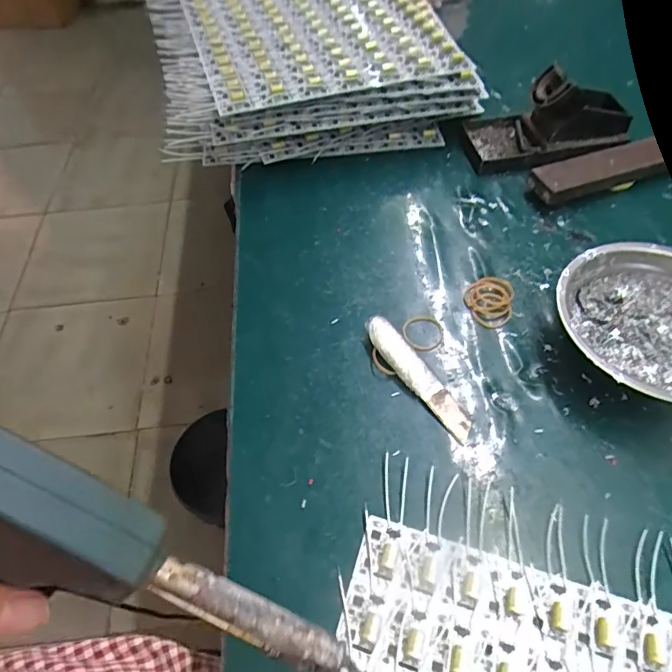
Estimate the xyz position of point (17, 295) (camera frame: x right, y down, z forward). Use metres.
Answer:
(-0.846, -0.107, 1.291)

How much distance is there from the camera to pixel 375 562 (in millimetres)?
269

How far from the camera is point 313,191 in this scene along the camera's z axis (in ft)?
1.46

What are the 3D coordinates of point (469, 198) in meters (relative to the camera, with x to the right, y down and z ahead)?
(0.121, -0.125, 0.439)

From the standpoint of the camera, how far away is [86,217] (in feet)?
4.51

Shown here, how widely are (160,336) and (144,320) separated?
62mm

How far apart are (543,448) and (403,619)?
0.13m

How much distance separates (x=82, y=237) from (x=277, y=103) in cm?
116.3

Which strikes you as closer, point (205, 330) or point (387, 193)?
point (387, 193)

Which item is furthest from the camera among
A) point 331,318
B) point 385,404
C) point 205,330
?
point 205,330

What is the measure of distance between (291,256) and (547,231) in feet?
0.71

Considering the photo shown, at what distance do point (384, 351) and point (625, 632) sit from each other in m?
0.20

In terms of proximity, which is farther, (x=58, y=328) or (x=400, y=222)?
(x=58, y=328)

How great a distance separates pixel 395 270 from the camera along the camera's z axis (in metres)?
0.39

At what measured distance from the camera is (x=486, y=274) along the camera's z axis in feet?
1.26

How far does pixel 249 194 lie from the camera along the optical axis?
0.46m

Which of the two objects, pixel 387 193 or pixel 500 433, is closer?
pixel 500 433

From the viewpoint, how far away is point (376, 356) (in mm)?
343

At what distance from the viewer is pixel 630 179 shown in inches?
16.75

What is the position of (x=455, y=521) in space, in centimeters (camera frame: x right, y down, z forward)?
(6.8, 10.6, 27.7)

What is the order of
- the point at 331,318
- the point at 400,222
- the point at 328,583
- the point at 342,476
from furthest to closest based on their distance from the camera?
the point at 400,222 > the point at 331,318 > the point at 342,476 > the point at 328,583

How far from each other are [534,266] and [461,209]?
0.275 ft

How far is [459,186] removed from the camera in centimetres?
44.8
